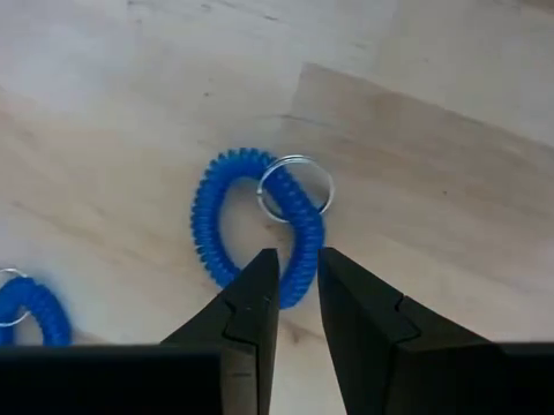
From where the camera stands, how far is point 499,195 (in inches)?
4.55

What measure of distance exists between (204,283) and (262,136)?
0.06 meters

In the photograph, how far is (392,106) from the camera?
11.6 centimetres

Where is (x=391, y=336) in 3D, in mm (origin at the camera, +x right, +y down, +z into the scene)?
(19, 21, 62)

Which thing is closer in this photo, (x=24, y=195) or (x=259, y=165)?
(x=259, y=165)

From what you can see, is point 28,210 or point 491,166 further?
point 28,210

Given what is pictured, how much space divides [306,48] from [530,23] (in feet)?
0.20

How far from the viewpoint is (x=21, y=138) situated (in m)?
0.15

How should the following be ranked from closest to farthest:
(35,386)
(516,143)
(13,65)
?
(35,386) < (516,143) < (13,65)

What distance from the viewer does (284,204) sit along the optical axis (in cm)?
12.2

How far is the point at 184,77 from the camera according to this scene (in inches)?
5.00

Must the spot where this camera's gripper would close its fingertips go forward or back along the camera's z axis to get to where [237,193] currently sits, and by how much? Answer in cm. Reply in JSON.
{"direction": "forward", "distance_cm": 2.3}

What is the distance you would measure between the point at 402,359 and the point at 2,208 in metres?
0.17

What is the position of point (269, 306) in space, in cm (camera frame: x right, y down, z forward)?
(-0.2, 1.9, 7.3)

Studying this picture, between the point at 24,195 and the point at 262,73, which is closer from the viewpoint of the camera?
the point at 262,73

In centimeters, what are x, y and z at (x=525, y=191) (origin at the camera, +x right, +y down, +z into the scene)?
(7.4, -0.5, 11.4)

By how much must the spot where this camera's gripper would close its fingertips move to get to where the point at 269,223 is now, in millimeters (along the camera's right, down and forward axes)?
(-11, -13, 24)

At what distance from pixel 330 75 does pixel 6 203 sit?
0.14 metres

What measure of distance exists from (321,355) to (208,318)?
9.0 cm

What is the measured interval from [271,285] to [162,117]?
0.266 ft

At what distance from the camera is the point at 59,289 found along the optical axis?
0.16 m

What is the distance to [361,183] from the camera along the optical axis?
0.12 meters

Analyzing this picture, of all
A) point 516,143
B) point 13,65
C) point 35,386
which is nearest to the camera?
point 35,386

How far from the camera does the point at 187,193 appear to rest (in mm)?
138

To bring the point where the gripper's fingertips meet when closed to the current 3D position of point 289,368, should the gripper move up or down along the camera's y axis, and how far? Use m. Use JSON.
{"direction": "down", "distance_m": 0.045}

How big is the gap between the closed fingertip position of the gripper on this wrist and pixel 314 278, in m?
0.03

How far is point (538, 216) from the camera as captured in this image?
4.50 inches
